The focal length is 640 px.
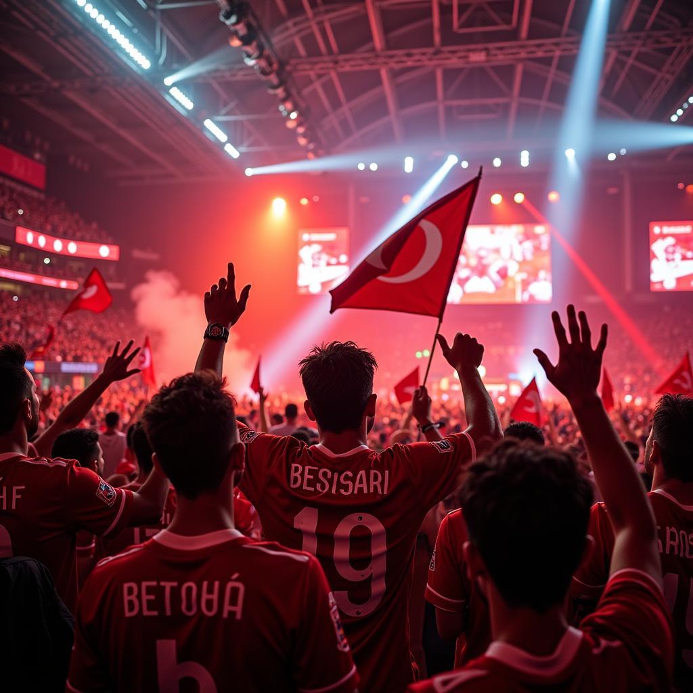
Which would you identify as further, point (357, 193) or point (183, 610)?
point (357, 193)

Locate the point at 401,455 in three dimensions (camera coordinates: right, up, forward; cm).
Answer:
(20, -39, 229)

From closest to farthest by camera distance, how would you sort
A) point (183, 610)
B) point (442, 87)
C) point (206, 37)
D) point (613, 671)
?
point (613, 671) → point (183, 610) → point (206, 37) → point (442, 87)

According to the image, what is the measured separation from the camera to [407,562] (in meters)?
2.26

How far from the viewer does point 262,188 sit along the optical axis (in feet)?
94.9

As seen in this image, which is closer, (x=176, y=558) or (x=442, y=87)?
(x=176, y=558)

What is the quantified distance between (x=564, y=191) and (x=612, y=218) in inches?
94.9

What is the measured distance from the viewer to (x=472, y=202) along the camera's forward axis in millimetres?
3477

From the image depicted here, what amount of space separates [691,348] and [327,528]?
2831cm

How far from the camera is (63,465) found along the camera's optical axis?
8.13 feet

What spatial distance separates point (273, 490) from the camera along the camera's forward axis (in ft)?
7.59

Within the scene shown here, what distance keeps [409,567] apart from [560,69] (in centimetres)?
2064

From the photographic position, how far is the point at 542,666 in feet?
3.89

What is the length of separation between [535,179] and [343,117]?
9.07 m

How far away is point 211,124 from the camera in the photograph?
2050cm

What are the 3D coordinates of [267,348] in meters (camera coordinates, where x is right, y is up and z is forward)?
(-3.58, -0.11, 29.16)

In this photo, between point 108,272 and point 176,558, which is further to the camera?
point 108,272

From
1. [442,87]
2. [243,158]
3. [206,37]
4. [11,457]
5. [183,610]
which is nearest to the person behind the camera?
[183,610]

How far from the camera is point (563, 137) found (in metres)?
23.8

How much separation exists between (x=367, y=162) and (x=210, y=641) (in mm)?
25272

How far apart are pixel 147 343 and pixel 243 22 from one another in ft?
22.4

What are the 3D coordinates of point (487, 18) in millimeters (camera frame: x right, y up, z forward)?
(3753, 8722, 17094)

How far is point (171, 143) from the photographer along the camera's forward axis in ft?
78.5
